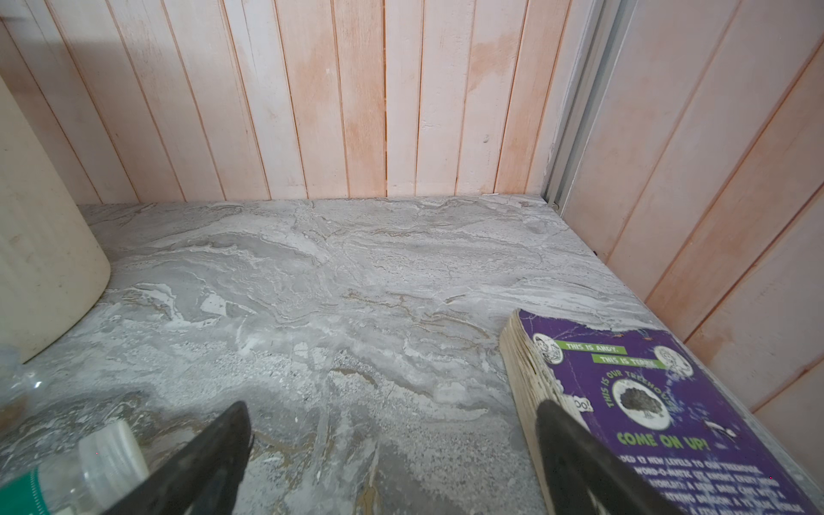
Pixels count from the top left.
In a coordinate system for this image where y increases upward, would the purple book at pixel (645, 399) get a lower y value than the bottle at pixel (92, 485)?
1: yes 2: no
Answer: 2
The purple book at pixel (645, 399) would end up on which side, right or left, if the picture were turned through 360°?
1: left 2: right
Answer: 2
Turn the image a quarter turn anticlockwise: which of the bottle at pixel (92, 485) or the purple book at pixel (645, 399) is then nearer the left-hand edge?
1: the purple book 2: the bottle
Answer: 1
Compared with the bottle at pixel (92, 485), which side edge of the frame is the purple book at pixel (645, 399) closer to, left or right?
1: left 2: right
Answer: 2
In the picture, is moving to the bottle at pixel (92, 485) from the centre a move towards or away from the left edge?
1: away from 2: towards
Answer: 2
